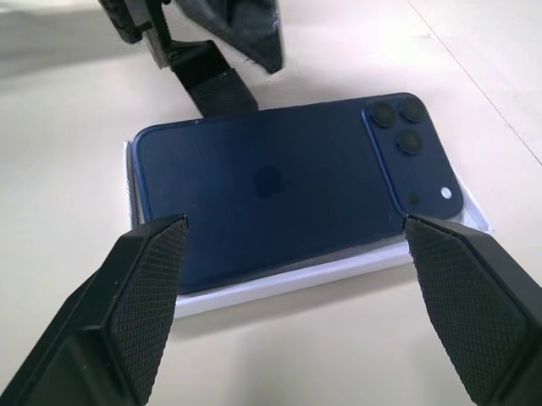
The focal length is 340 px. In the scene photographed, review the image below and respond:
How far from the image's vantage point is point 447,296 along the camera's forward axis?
0.08 m

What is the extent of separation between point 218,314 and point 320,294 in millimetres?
47

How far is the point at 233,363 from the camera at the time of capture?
13.7 cm

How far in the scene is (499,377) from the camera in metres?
0.06

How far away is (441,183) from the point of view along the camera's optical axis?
7.16 inches

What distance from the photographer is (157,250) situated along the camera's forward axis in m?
0.08

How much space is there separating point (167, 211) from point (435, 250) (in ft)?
0.36

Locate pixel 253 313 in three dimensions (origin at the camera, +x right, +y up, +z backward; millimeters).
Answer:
(-6, -49, -148)

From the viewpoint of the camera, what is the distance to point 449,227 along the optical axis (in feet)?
0.27

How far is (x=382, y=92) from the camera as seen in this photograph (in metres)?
0.24

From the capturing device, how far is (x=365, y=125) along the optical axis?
7.33 inches

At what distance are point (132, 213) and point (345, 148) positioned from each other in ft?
0.37

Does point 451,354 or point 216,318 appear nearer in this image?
point 451,354

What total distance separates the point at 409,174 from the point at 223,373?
13.4 cm

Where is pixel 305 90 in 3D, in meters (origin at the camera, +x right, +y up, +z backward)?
(0.027, 0.077, -0.231)

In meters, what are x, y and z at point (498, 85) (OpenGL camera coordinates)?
(0.187, 0.095, -0.268)

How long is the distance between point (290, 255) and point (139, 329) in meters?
0.09

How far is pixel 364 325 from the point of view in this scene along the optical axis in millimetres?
148

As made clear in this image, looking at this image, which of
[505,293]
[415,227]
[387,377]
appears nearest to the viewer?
[505,293]

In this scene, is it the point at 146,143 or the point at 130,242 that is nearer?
the point at 130,242

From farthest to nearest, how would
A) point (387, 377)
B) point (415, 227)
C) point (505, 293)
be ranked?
point (387, 377) > point (415, 227) > point (505, 293)
